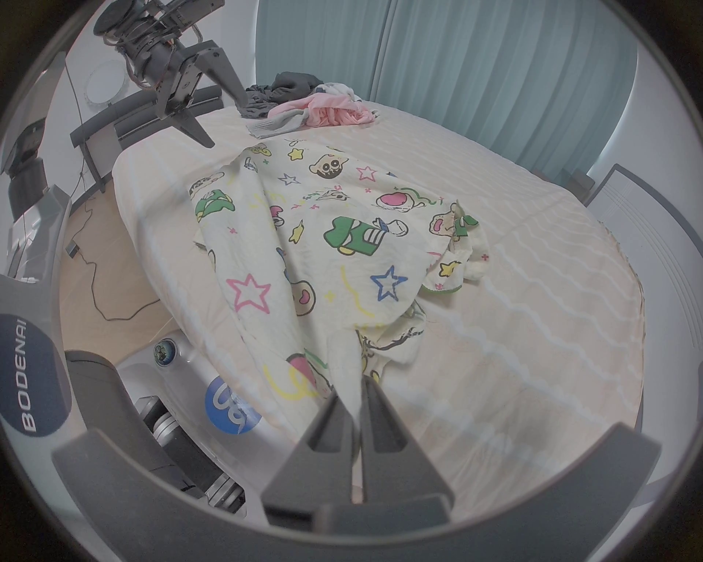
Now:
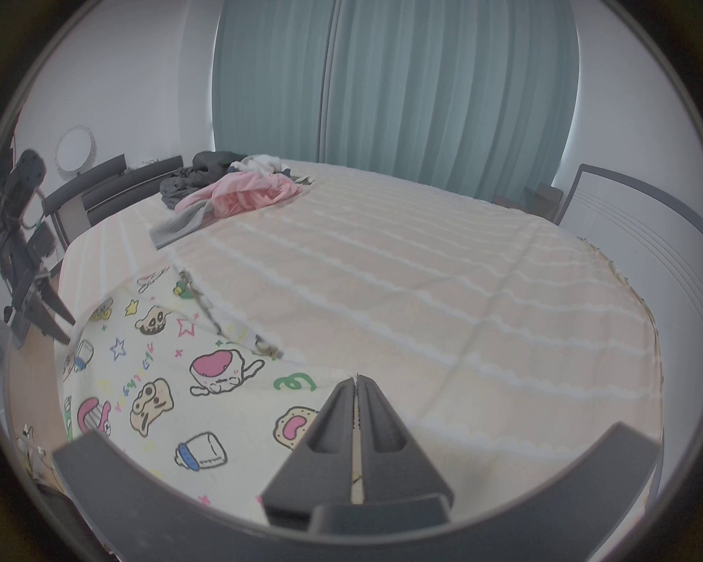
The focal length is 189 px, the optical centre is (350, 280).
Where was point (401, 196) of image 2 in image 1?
[455, 143]
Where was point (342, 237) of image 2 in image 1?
[422, 157]
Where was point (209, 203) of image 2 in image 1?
[306, 111]
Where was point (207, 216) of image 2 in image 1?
[302, 122]
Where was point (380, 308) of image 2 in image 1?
[459, 197]
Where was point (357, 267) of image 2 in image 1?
[439, 175]
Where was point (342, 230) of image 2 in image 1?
[420, 153]
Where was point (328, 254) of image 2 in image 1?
[417, 163]
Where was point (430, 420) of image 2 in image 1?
[496, 250]
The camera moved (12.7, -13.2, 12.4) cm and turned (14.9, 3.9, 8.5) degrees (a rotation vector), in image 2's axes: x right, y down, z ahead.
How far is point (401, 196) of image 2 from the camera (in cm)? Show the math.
Same point in image 1: (455, 143)
Lens distortion: too large to triangulate
Depth by eye ≈ 67.8 cm
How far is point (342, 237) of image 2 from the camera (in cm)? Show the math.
Same point in image 1: (422, 157)
Lens distortion: too large to triangulate
Depth by eye ≈ 36.2 cm
